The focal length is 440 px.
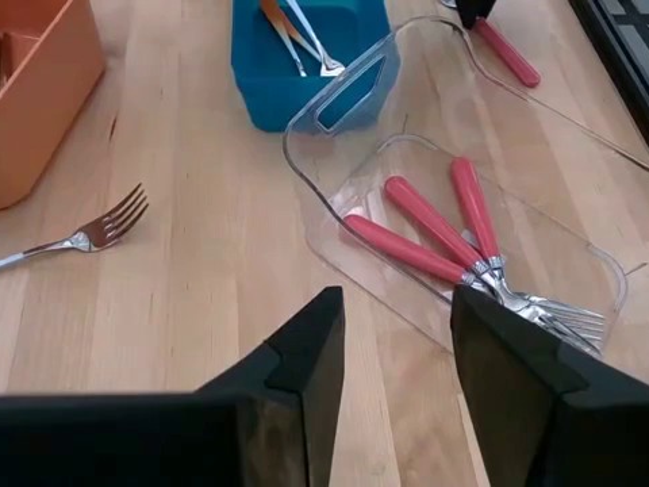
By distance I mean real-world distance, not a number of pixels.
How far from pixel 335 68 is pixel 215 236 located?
193 mm

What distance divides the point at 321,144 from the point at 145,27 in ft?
0.720

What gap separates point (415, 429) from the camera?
0.275 m

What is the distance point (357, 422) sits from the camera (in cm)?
27.7

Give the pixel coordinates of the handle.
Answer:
(511, 54)

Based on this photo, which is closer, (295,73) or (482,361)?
(482,361)

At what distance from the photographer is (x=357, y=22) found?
1.467 ft

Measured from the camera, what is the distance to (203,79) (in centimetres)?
40.7

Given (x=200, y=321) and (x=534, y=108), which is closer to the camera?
(x=200, y=321)

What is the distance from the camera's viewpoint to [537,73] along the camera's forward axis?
1.376ft

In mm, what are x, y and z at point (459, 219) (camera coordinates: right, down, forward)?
(108, -19, 345)

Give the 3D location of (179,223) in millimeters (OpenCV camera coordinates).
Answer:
(-109, -15, 338)

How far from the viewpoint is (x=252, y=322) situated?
305mm

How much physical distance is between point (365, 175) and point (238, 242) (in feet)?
0.386

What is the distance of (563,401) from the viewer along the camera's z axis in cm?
5.7

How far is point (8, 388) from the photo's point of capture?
0.918ft

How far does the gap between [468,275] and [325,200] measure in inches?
4.89

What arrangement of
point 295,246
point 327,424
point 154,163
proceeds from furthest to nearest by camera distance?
point 154,163, point 295,246, point 327,424
